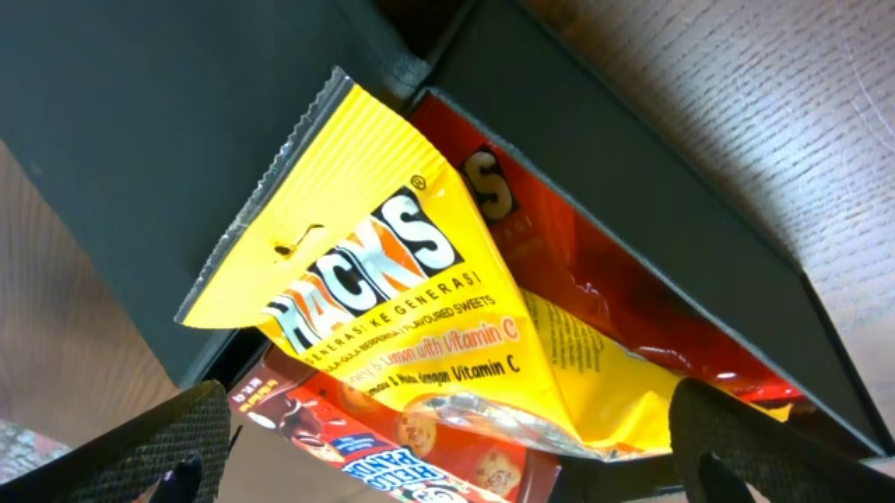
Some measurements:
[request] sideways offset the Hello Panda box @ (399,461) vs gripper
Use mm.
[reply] That's 19 mm to the left.
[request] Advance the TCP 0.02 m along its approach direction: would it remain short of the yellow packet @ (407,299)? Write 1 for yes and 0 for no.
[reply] 1
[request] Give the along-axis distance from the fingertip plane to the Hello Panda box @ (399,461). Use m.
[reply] Approximately 0.064 m.
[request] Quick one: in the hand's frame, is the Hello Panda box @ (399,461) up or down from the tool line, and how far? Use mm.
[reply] It's 89 mm down.
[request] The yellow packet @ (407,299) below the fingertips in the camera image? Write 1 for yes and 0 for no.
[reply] 0.
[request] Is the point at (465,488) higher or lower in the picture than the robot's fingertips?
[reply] The point at (465,488) is lower in the picture.
